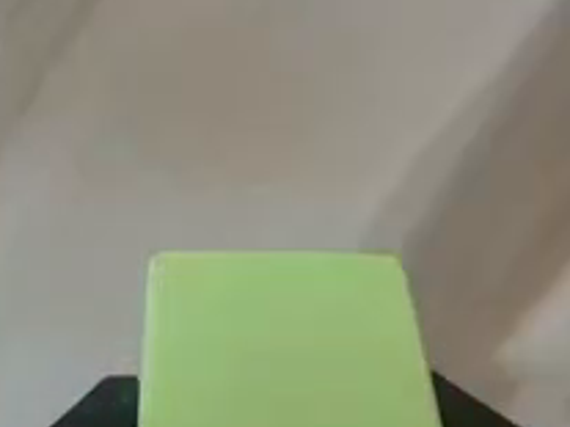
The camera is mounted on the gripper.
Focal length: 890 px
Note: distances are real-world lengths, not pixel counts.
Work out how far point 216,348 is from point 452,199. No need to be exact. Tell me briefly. ~96 mm
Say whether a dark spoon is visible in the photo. No, there isn't one.
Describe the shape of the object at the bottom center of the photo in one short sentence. It looks blocky, with a flat face, straight sides and slightly rounded corners.
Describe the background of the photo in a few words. A blurry, pale greyish surface with shadows
